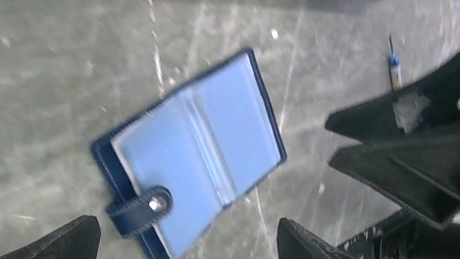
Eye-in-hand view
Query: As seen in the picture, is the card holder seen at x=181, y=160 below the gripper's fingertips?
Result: no
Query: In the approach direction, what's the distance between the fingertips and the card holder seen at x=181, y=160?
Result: 100 millimetres
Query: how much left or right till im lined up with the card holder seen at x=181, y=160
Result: left 17 millimetres
